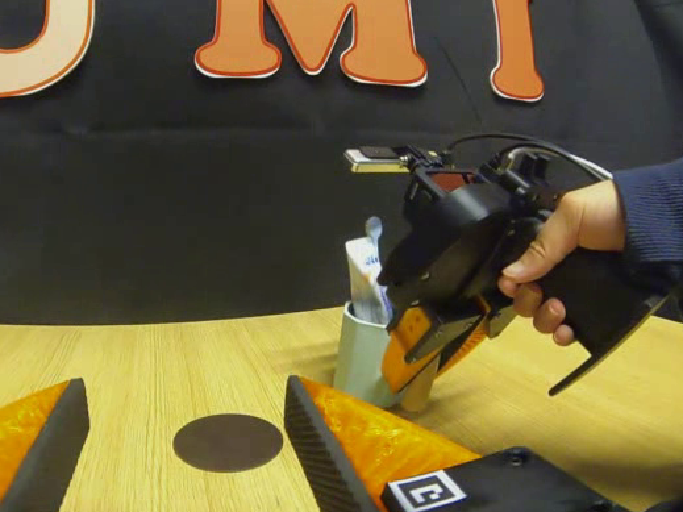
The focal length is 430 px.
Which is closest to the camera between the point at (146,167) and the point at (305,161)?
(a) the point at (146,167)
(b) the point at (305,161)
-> (a) the point at (146,167)
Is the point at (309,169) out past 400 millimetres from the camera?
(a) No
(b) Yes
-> (b) Yes
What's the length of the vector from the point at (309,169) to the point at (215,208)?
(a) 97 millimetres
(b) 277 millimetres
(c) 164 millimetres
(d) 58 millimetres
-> (c) 164 millimetres
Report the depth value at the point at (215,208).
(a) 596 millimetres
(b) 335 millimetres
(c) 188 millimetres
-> (a) 596 millimetres
